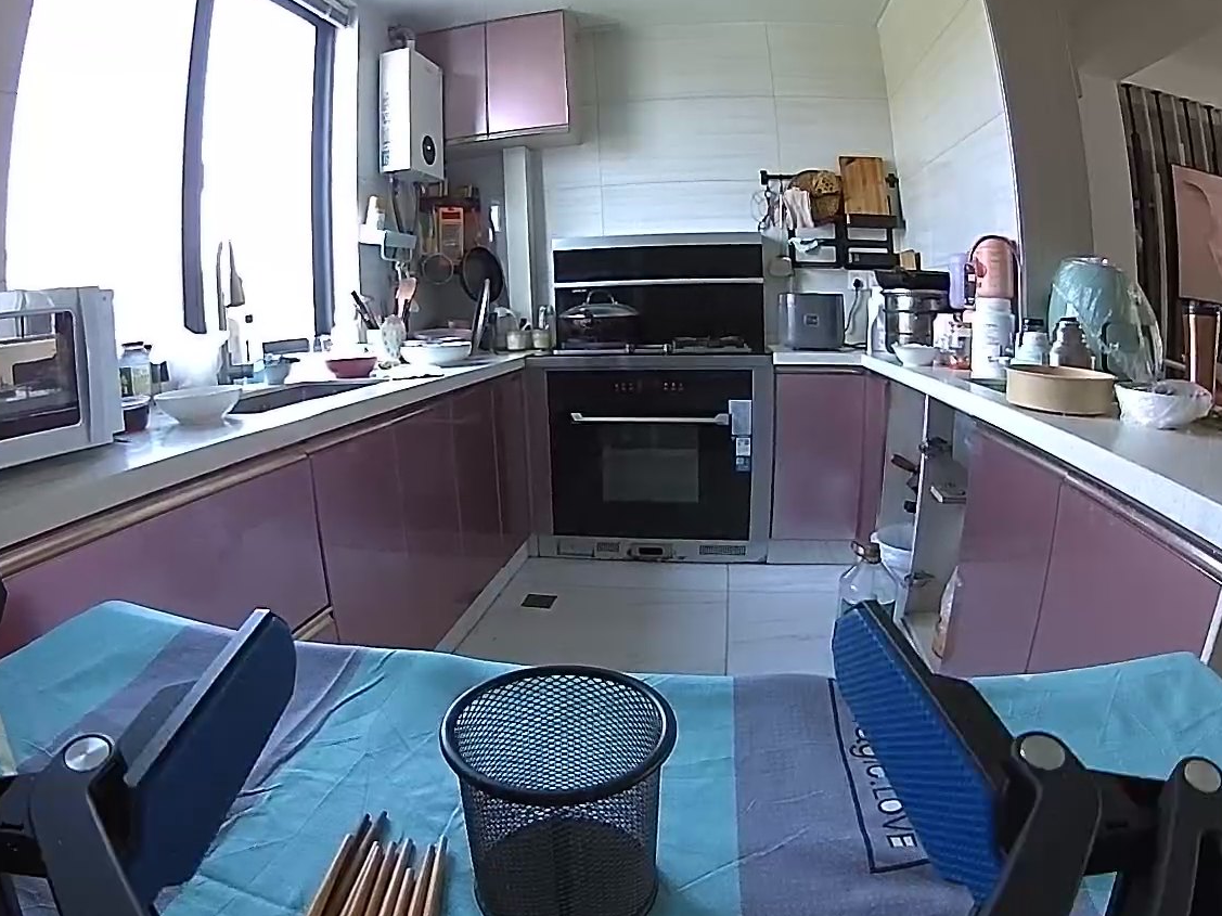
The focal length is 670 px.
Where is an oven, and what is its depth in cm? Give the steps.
Location: (656, 460)
Edge pixels: (534, 457), (771, 457)
Span in the image = 771 - 534 = 237 px
Physical span: about 88.7 cm
Distance = focal length * physical span / span in the image = 670 * 88.7 / 237 = 250.8 cm
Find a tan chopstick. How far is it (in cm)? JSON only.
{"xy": [434, 891], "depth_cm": 24.1}
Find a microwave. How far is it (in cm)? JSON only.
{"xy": [12, 377], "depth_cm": 68.1}
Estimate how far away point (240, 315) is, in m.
1.585
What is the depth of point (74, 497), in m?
0.635
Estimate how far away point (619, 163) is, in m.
2.798
